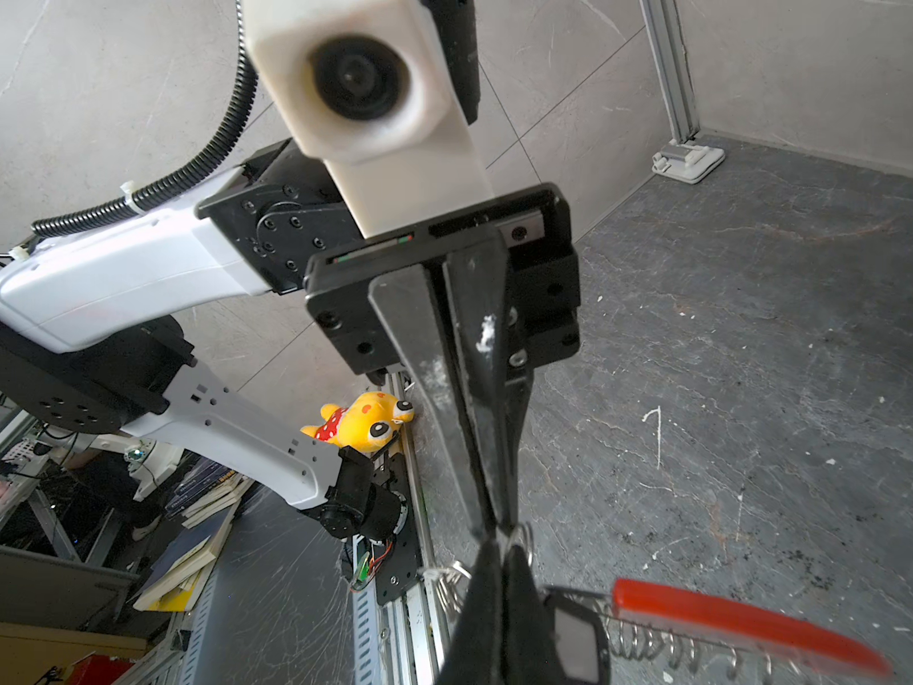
From the wrist camera view, is the fob at (x=575, y=640) on the gripper's left side?
No
Report the depth value at the fob at (x=575, y=640). Answer in cm.
The image puts the fob at (x=575, y=640) at a depth of 6.9 centimetres.
